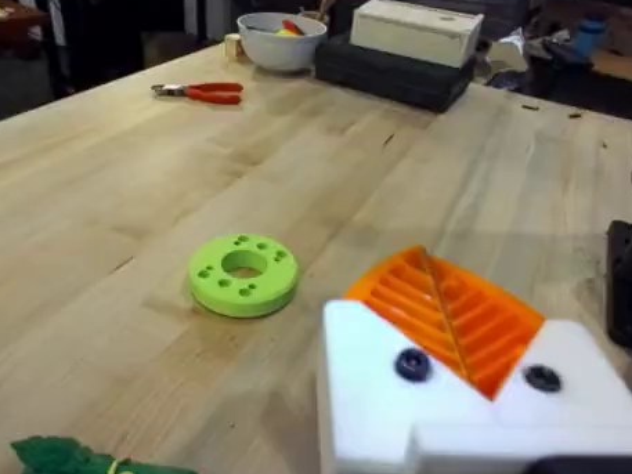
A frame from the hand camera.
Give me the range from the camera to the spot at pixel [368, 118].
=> 0.749 m
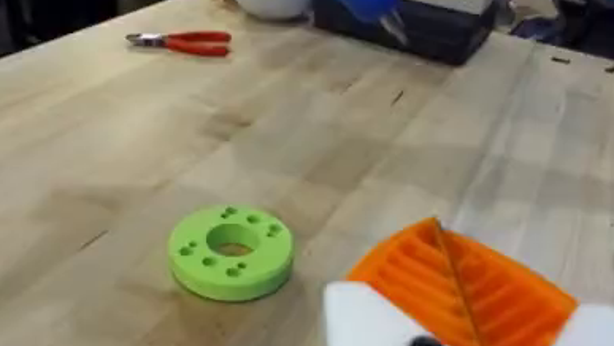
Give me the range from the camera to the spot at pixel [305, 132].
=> 0.601 m
